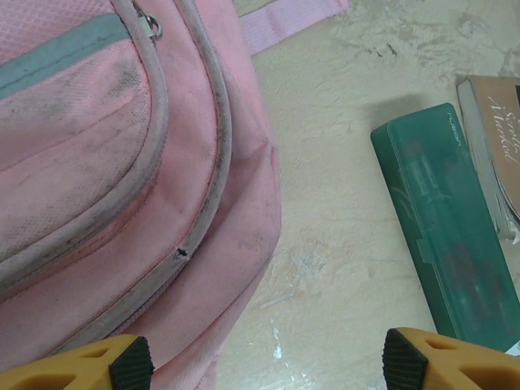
Q: Between the grey-green trim strip near [50, 55] and the image centre, which has the larger pixel x-coordinate, the centre or the object?
A: The centre.
Q: To slide the metal zipper slider near [147, 20] until it touches the pink webbing strap near [280, 18], which way, right or left, must the metal zipper slider near [147, 20] be pushed as seen in the image?
A: Right.
Q: If the camera focused exactly on the pink webbing strap near [280, 18], would the grey-green trim strip near [50, 55] be blurred because it lies in front of the focus or behind the focus?
A: In front of the focus.
Q: Suppose the robot spins its wrist half a turn around the camera's viewing axis. Would the pink webbing strap near [280, 18] then appear left or right of the metal zipper slider near [147, 20]?
A: Left.
